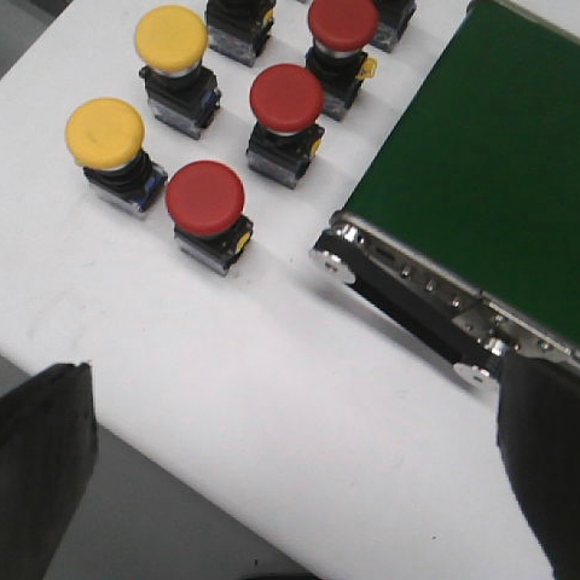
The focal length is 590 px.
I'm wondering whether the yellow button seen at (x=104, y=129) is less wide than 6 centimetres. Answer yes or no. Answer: yes
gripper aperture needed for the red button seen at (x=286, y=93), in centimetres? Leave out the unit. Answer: 3.7
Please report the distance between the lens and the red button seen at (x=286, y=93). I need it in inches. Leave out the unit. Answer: 11.9
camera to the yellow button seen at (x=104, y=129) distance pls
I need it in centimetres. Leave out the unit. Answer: 29.2
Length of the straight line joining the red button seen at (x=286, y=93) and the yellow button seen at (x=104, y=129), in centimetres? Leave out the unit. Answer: 9.2
